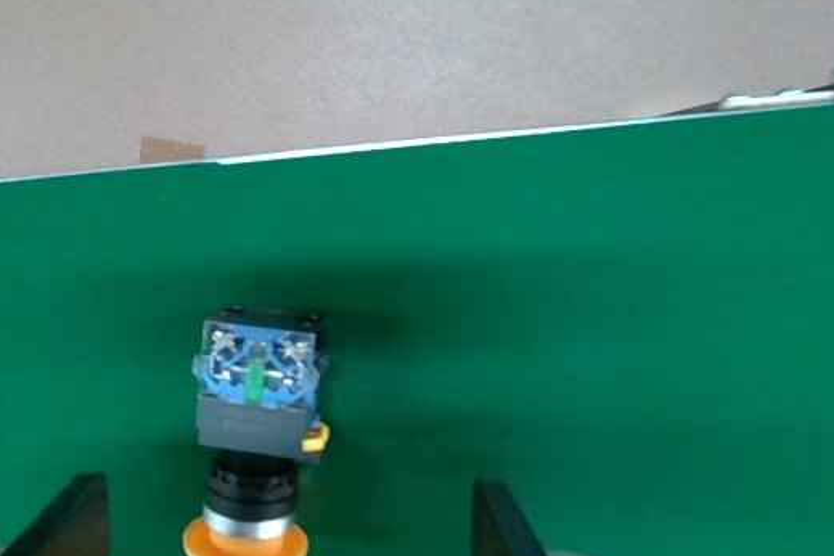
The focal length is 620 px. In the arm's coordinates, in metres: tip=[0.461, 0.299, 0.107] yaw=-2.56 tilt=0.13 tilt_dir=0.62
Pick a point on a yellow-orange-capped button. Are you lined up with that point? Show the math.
Yellow-orange-capped button: pixel (256, 436)
Spot straight below the gripper: (306, 466)
Offset right in the picture ≈ -0.013 m
Offset up in the picture ≈ 0.011 m
Picture right, in the arm's axes = (cos(yaw), sin(yaw)) = (cos(-2.56), sin(-2.56)) = (-0.836, -0.549)
Picture up, in the arm's axes = (-sin(yaw), cos(yaw)) = (0.549, -0.836)
Move = offset right × picture right + offset up × picture up = -0.013 × (-0.836, -0.549) + 0.011 × (0.549, -0.836) = (0.017, -0.002) m
Target = tip + move = (0.461, 0.299) + (0.017, -0.002) = (0.478, 0.297) m
Length of the move = √(0.017² + (-0.002)²) = 0.017 m
Lined up (within 0.02 m)? 0.017 < 0.02, so yes
